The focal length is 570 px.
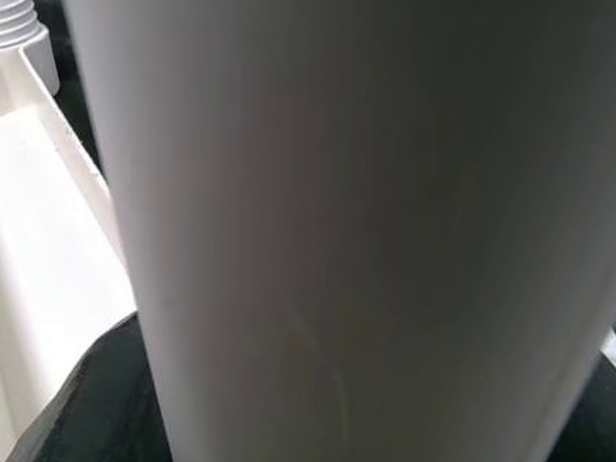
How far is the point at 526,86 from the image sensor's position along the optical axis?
44 millimetres

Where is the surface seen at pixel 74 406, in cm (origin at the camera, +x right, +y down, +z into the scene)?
(-2.5, 1.9, 5.9)

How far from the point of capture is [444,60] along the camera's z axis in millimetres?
43

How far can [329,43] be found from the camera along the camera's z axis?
0.04 metres

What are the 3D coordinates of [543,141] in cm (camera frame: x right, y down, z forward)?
(1.8, -0.7, 4.6)

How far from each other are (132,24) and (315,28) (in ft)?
0.05

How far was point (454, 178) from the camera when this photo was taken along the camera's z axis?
4.6cm

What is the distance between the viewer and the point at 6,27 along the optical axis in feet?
1.25

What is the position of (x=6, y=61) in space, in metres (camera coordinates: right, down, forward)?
(-0.183, -0.103, 0.340)

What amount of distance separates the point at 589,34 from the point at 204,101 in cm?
2.9

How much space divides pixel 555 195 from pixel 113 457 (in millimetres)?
48

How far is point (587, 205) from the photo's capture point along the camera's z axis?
0.161 ft

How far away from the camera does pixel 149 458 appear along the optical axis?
6.0 centimetres

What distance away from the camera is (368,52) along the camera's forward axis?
4.3cm

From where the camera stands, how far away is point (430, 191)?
4.7cm

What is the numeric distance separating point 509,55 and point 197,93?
2.3 cm
